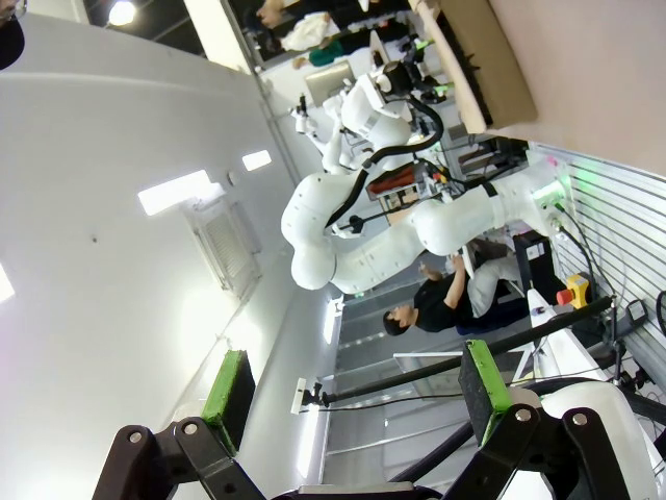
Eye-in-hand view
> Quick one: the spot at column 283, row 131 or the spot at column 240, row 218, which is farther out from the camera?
spot at column 283, row 131
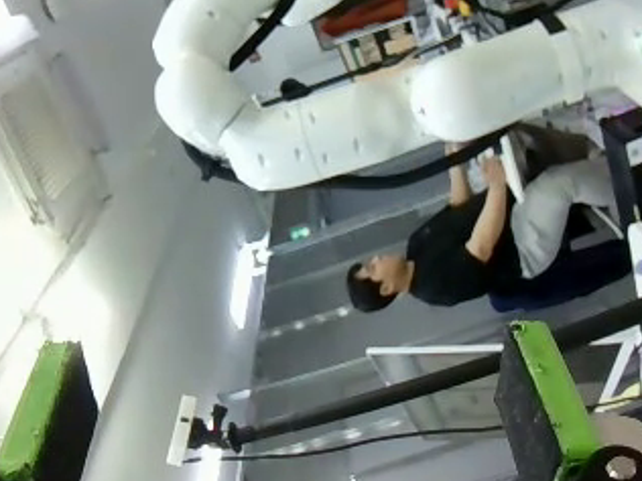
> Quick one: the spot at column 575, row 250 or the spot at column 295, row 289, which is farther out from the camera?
spot at column 295, row 289
